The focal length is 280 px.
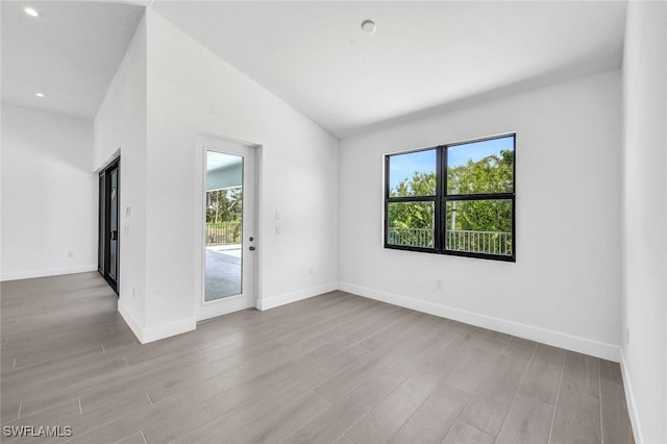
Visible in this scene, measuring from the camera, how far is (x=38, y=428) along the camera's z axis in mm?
1663

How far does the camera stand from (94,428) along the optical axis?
1.66m

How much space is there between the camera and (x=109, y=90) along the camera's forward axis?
177 inches

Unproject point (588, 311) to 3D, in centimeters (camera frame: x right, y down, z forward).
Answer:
(238, 83, 263)

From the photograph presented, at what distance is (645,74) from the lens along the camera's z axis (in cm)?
141

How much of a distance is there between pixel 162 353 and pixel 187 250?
1049 mm

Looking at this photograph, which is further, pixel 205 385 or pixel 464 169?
pixel 464 169

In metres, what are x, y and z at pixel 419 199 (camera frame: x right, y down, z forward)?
(1.21, -0.31, 3.94)

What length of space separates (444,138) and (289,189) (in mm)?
2246

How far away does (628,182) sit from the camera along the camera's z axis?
6.53ft

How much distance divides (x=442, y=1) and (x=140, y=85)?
9.89 feet

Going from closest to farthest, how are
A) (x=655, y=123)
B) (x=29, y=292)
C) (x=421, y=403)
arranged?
(x=655, y=123)
(x=421, y=403)
(x=29, y=292)

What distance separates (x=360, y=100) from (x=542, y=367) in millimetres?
3409

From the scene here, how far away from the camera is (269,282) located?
3.93 m

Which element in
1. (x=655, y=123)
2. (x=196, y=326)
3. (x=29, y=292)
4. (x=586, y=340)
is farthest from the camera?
(x=29, y=292)

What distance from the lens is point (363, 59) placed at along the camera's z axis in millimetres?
2932

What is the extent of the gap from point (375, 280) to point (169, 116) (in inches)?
136

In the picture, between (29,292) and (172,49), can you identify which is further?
(29,292)

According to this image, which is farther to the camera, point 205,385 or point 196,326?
point 196,326

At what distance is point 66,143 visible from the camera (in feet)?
18.8

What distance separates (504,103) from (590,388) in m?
2.76

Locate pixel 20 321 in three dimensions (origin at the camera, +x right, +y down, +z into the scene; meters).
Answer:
(-3.66, 1.16, 3.29)

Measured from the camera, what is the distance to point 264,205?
3.89 meters
